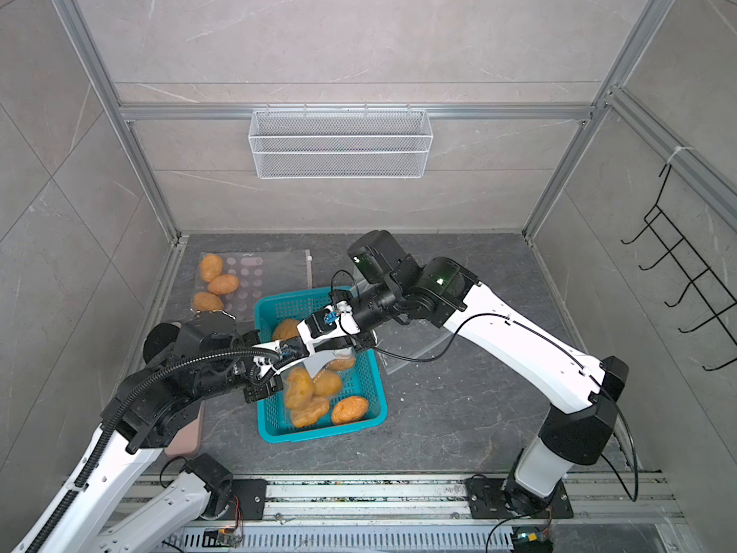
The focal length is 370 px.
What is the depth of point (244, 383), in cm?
53.3
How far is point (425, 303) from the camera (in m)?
0.470
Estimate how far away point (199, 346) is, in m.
0.448
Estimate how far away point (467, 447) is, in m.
0.824
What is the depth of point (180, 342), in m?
0.461
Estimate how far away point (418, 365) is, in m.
0.939
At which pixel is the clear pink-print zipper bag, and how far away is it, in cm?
(229, 284), 104.5 cm
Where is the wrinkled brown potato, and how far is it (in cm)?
(211, 264), 108.5 cm
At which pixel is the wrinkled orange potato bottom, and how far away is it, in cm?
(350, 409), 80.9 cm
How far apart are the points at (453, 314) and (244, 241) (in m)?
0.884
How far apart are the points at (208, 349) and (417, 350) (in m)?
0.636
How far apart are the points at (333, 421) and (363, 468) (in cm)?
11.5
